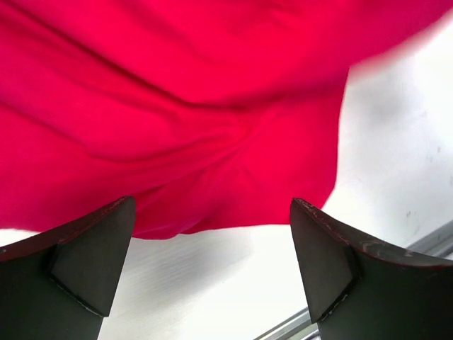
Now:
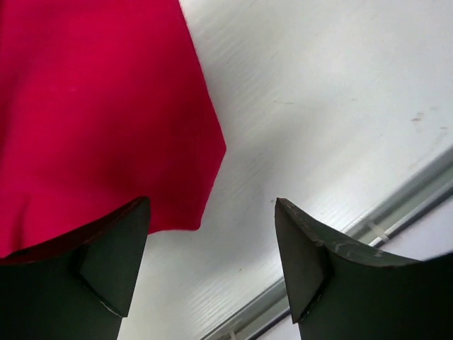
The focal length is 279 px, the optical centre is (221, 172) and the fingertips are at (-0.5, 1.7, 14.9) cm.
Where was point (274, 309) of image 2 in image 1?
[304, 332]
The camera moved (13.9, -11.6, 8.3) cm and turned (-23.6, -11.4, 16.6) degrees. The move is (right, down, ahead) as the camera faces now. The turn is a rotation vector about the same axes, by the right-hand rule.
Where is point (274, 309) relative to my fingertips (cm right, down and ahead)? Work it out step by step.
In image 1: (304, 332)
Lens distortion: small
Without the rotation = (304, 332) rotated by (23.6, 11.4, -16.6) degrees = (381, 175)
Parallax in y = 175 - 309 = -134 px
Pixels from centre = 175 - 172 = 3 px
Depth = (focal length * move down - pixels from centre * move ahead) / parallax = (279 * (-11.6) - 3 * 8.3) / (-134) = (-3236.4 - 24.9) / (-134) = -3261.3 / (-134) = 24.3 cm
Right of the camera ≈ 4.7 cm
Down from the camera ≈ 12.1 cm
From the fingertips = (right, down, depth) - fingertips = (4.7, 12.1, 24.3) - (-0.5, 1.7, 14.9) = (5.2, 10.4, 9.4) cm
Would closing now pinch that exact spot? no
